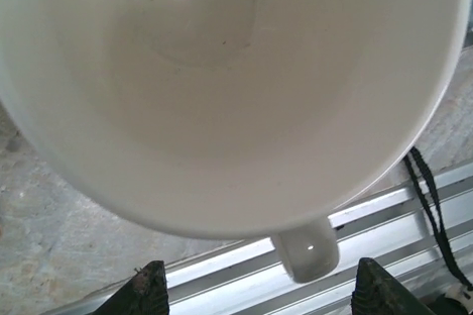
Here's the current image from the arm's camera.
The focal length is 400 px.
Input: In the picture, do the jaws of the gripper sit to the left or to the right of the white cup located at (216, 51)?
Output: Right.
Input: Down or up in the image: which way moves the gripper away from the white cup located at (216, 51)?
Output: Down.
